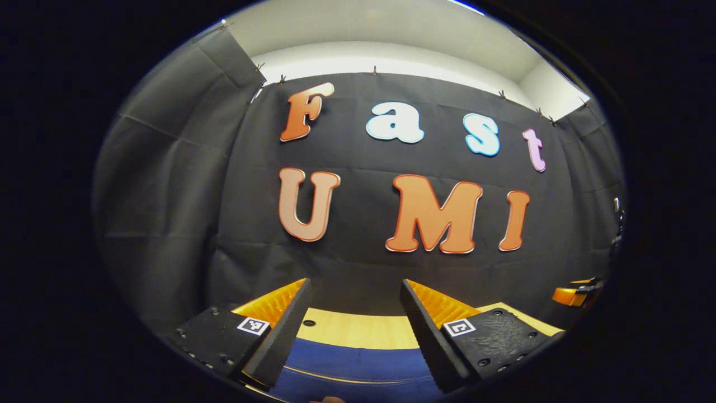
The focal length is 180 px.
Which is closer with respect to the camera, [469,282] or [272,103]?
[469,282]

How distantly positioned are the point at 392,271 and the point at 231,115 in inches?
47.87

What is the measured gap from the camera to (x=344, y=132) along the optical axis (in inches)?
27.69

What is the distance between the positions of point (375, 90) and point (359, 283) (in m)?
0.99

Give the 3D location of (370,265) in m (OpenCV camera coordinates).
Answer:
(0.050, 0.254, 0.629)

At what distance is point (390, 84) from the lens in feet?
2.31

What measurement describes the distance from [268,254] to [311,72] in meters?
1.24

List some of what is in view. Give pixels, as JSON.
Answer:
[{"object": "pale wall", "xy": [402, 59]}]

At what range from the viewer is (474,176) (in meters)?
0.58

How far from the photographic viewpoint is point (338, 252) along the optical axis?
0.66m

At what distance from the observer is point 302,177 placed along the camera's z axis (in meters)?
0.70

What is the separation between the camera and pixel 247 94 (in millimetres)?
783

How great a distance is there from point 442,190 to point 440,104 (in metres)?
0.47

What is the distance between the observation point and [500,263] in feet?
1.76

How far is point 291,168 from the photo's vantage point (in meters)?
0.72

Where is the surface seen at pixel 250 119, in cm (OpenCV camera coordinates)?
(-61.7, -56.2, 78.7)

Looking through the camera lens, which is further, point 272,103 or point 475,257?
point 272,103
